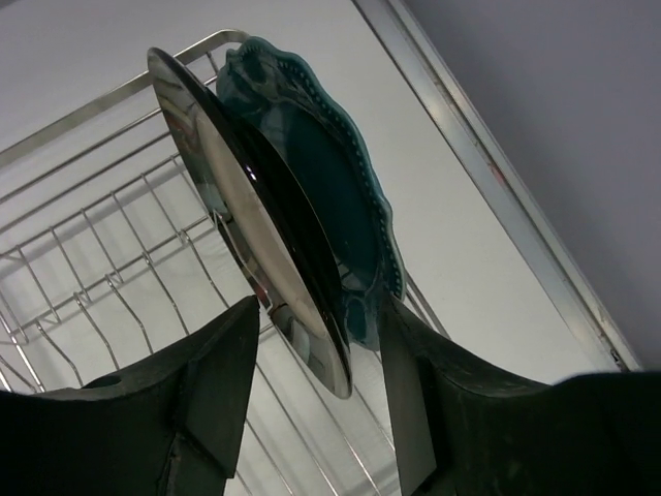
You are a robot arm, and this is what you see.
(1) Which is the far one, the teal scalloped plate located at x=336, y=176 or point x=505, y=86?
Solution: Point x=505, y=86.
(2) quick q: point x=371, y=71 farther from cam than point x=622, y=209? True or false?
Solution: True.
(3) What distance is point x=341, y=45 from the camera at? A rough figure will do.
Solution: 40 cm.
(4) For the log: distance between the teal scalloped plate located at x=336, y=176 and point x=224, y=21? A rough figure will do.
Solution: 30 cm.
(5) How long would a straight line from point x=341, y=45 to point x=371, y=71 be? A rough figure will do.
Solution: 4 cm.
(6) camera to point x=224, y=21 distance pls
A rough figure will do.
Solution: 40 cm.
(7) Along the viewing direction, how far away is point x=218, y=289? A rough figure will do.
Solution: 36 cm.
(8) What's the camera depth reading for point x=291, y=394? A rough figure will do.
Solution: 36 cm.
